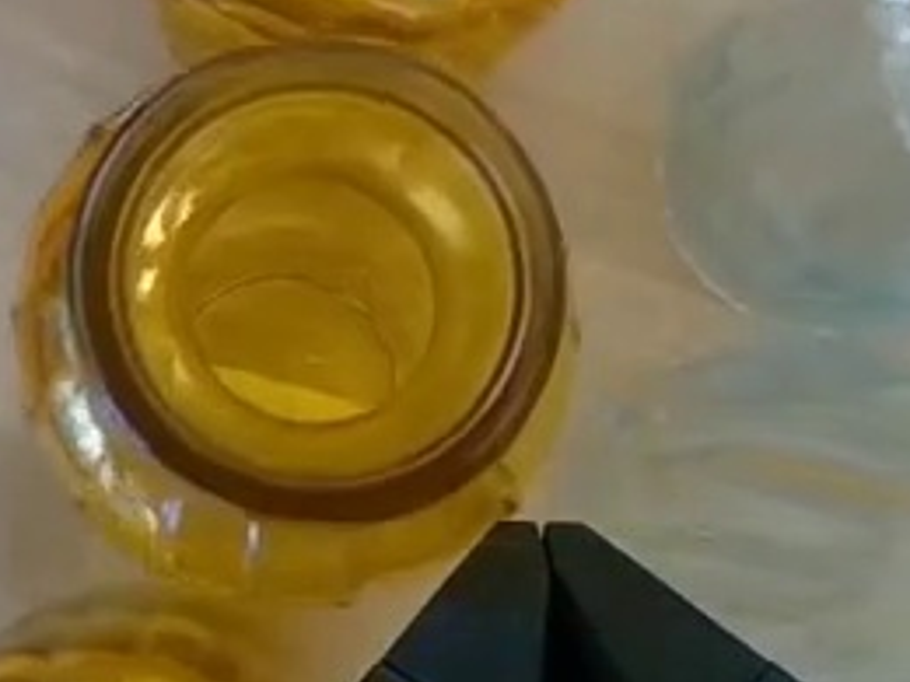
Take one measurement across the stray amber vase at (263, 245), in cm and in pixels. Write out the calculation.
Actual size ≈ 5.2 cm
Endpoints: (191, 70), (399, 571)
Size in the image = √((399 − 191)² + (571 − 70)²) = 542 px
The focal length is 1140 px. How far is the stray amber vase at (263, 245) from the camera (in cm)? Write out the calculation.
Depth = focal length × actual size / size in the image = 1140 × 5.2 / 542 = 10.9 cm
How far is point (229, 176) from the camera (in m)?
0.108
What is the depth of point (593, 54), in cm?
20.6
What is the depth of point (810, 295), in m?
0.182
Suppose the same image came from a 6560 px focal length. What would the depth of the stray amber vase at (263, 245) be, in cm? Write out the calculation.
Depth = focal length × actual size / size in the image = 6560 × 5.2 / 542 = 62.9 cm
